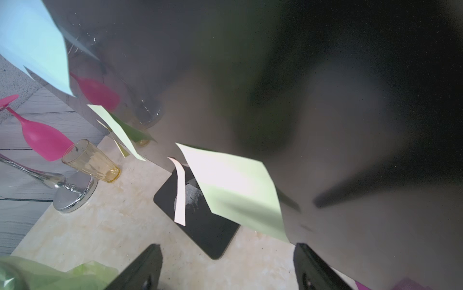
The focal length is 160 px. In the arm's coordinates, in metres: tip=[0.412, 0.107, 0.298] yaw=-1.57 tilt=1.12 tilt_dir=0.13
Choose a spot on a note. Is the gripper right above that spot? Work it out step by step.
Note: pixel (234, 179)
Going straight down, the gripper lands at: (265, 271)
Offset right in the picture ≈ 0.006 m, ignoring height (the point only appears left of the landing spot because of the viewpoint)
Offset up in the picture ≈ 0.031 m
Picture right, in the arm's axes = (cos(yaw), sin(yaw)) = (cos(-1.57), sin(-1.57)) = (0.001, -1.000)
Picture up, in the arm's axes = (-sin(yaw), cos(yaw)) = (1.000, 0.001)
Move = offset right × picture right + offset up × picture up = 0.006 × (0.001, -1.000) + 0.031 × (1.000, 0.001) = (0.031, -0.006) m
Target = tip + move = (0.412, 0.107) + (0.031, -0.006) = (0.443, 0.101) m
Distance to move = √(0.031² + (-0.006)²) = 0.032 m
Lined up (within 0.02 m)? 0.032 ≥ 0.02, so no
